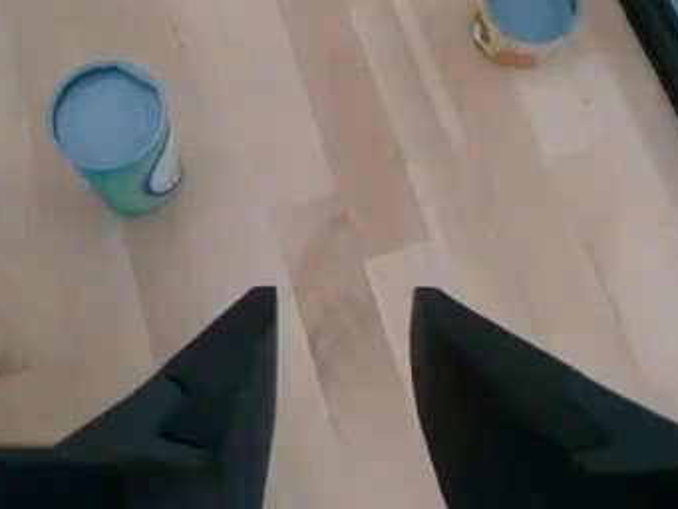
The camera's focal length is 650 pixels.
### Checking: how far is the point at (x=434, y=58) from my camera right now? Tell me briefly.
The distance from the camera to the point at (x=434, y=58) is 455 millimeters.

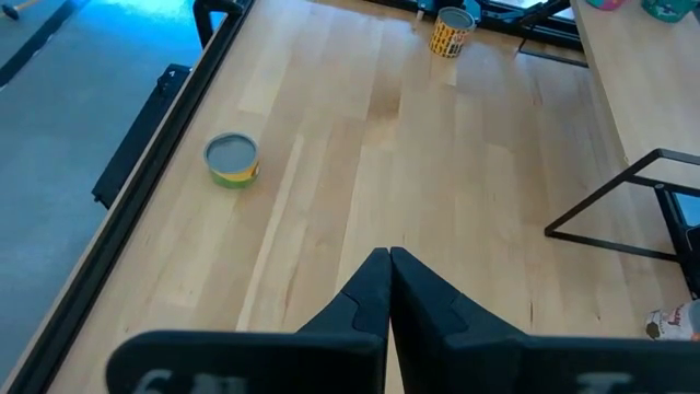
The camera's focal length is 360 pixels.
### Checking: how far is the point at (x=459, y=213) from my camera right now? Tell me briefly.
The distance from the camera to the point at (x=459, y=213) is 480 millimeters.

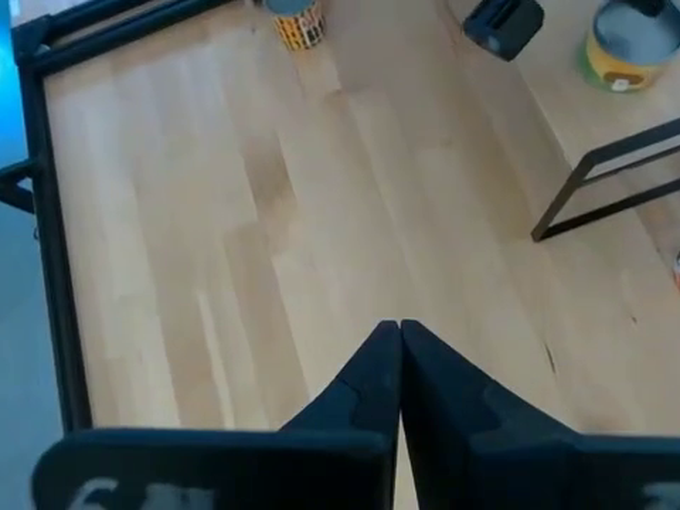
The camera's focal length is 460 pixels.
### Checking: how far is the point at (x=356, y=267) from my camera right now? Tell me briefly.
The distance from the camera to the point at (x=356, y=267) is 496 millimeters.

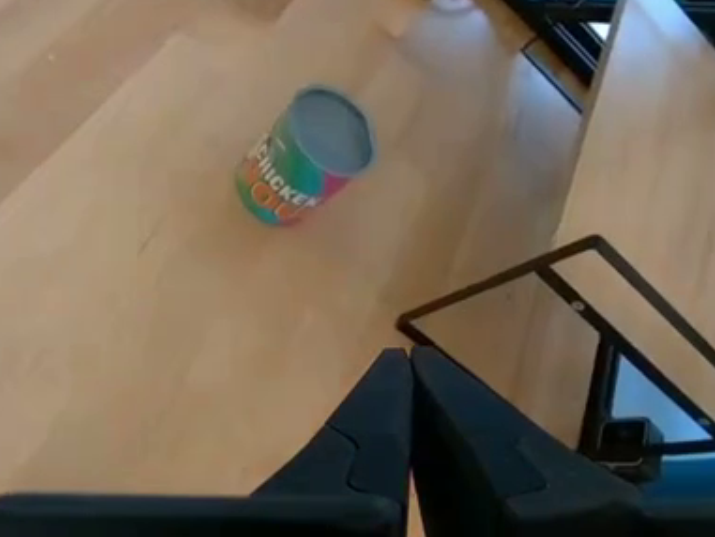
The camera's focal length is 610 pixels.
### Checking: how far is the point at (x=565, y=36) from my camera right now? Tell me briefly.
The distance from the camera to the point at (x=565, y=36) is 728 millimeters.

